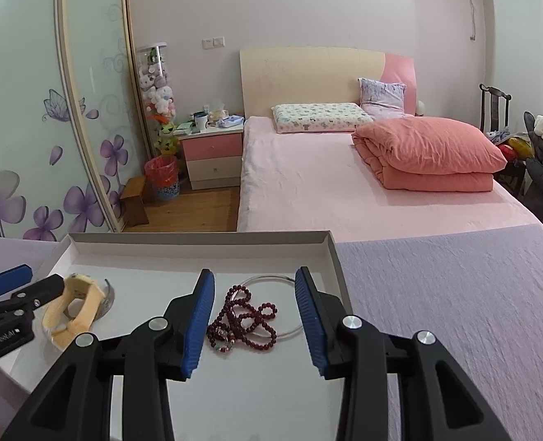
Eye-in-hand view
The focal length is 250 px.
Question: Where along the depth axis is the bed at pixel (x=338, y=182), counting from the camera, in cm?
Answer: Somewhere near 102.5 cm.

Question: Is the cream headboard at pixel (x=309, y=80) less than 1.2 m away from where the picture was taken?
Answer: No

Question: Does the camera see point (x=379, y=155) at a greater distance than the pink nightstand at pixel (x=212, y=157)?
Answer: No

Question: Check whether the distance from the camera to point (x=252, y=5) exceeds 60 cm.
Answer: Yes

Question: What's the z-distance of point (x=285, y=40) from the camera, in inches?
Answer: The camera is 62.4 in from point (x=285, y=40).

